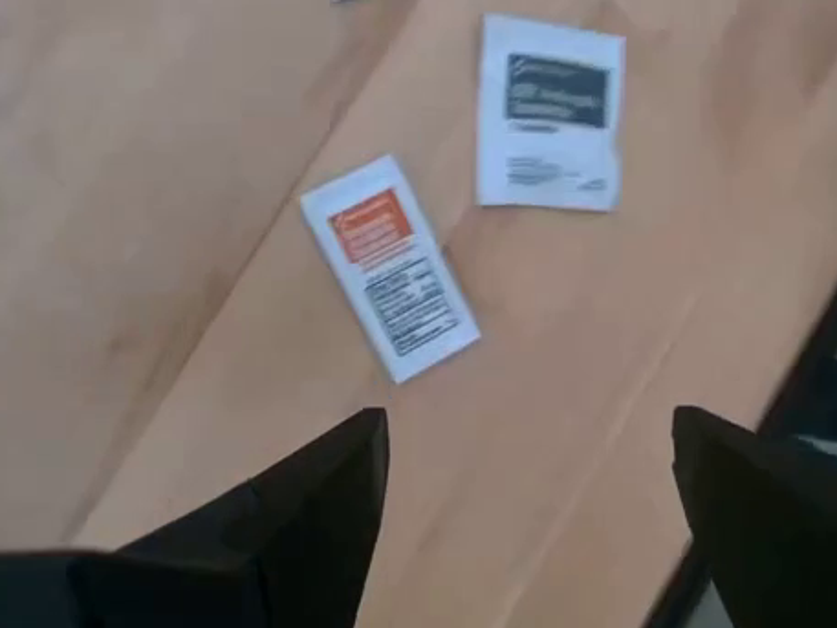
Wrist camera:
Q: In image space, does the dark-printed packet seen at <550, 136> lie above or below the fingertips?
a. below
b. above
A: b
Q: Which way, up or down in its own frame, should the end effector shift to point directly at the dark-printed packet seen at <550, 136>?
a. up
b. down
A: a
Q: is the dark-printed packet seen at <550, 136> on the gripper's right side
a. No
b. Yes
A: b
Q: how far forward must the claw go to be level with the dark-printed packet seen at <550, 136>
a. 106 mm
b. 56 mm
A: a
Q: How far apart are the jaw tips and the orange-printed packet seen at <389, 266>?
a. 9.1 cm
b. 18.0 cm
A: a
